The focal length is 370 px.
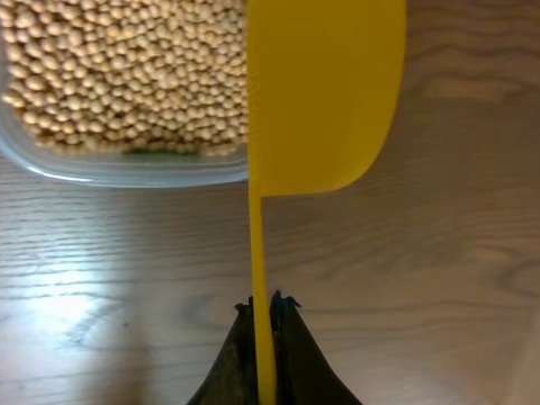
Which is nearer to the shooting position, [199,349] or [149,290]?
[149,290]

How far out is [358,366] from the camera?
17.02 inches

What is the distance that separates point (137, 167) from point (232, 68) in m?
0.083

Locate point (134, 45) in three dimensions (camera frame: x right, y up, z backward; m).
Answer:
(-0.075, 0.086, -0.197)

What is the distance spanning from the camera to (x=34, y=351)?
0.284 meters

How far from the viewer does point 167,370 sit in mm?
336

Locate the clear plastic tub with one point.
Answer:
(125, 174)

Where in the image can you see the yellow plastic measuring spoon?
[322, 91]

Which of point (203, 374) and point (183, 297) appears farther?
point (203, 374)

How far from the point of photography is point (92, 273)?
0.280 m

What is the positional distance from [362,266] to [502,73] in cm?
23.2

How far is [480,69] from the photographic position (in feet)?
1.144

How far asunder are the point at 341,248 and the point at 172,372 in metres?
0.200

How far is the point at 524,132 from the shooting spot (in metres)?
0.398

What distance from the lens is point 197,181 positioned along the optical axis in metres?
0.211

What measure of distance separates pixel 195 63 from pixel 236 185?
110mm

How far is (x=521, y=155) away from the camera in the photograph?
40.9 centimetres

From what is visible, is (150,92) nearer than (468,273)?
Yes

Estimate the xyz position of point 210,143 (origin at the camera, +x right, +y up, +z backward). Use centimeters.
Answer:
(-3.7, 3.7, -22.7)
